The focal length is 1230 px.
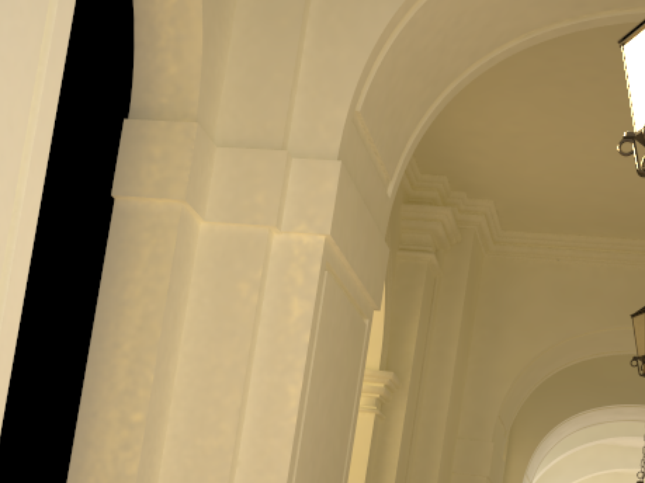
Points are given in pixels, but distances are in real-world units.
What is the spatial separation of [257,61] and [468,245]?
306 inches

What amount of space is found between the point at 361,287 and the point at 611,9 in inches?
94.4

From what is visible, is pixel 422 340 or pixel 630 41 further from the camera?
pixel 422 340

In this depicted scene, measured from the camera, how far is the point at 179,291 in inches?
270

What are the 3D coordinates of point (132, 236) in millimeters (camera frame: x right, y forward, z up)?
(-1027, 6858, 18)

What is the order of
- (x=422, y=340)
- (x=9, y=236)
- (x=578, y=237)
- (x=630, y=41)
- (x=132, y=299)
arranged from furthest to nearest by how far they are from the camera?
(x=578, y=237) > (x=422, y=340) > (x=132, y=299) > (x=630, y=41) > (x=9, y=236)

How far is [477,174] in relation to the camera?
46.1 feet

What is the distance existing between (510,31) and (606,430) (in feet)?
56.3

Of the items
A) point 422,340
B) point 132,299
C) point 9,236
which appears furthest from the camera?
point 422,340

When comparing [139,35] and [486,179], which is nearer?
[139,35]

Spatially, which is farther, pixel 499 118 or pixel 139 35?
pixel 499 118

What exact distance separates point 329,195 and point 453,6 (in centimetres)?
153

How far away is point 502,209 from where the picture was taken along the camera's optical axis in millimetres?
14926

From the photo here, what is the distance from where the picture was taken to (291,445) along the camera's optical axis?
21.9ft

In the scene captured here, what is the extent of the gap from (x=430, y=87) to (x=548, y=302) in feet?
24.7

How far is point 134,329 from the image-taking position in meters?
6.68

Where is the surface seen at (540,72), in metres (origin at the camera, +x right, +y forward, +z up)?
(1.93, 11.60, 1.45)

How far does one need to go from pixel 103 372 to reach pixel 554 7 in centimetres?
376

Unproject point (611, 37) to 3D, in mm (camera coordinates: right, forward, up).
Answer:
(2384, 10834, 1624)

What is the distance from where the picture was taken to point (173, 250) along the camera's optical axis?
6773 mm

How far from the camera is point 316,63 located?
739 cm

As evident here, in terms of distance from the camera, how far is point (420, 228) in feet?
46.2

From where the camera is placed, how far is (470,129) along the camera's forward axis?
511 inches
